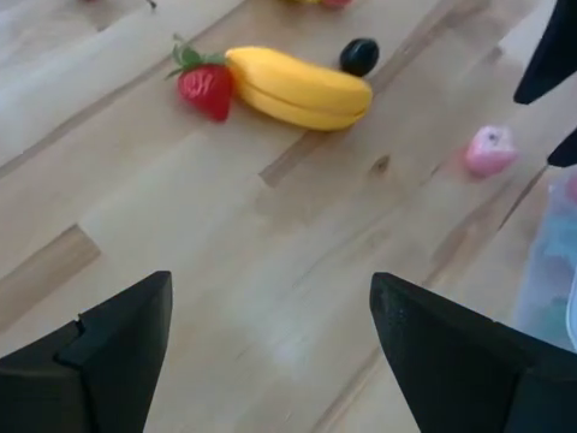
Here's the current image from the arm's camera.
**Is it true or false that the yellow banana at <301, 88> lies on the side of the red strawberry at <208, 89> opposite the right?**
false

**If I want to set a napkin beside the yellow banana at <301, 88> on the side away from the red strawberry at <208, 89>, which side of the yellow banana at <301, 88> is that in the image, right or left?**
right

